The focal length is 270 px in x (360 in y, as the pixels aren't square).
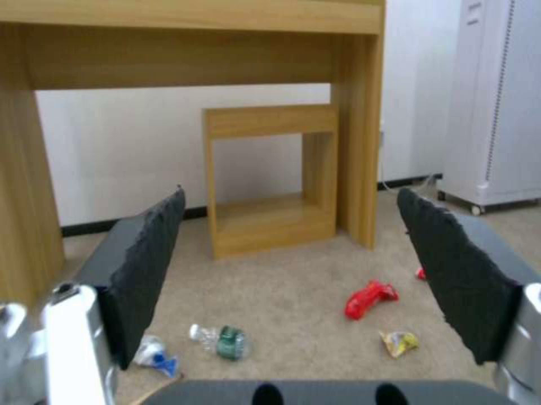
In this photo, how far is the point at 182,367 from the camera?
70.0cm

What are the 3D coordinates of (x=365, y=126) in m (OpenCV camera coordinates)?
(0.409, -0.243, 1.155)

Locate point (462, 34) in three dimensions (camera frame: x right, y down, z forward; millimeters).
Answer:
(1074, -703, 1481)

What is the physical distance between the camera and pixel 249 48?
1240mm

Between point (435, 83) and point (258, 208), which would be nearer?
point (258, 208)

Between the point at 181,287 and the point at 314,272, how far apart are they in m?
0.508

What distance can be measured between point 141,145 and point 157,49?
467 millimetres

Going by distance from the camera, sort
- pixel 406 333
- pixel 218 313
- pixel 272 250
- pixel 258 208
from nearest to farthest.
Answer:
1. pixel 406 333
2. pixel 218 313
3. pixel 272 250
4. pixel 258 208

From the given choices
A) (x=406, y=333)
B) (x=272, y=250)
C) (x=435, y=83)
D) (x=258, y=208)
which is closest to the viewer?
(x=406, y=333)

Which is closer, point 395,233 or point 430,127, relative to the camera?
point 395,233

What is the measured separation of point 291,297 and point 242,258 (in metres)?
0.313

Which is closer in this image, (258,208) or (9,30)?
(9,30)

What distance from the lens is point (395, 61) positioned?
180.2 cm

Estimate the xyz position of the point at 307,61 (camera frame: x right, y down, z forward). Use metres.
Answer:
(0.183, -0.525, 1.331)

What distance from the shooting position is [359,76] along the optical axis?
117.0 centimetres

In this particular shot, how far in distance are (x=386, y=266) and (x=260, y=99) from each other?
992 millimetres

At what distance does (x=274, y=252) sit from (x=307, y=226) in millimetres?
189

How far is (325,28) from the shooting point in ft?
3.270

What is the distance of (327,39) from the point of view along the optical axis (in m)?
1.331

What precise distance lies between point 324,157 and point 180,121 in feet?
2.648

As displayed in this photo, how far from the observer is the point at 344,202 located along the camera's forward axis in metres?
1.349

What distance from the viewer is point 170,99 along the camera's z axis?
146.7cm

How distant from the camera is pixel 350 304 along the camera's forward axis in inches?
32.51
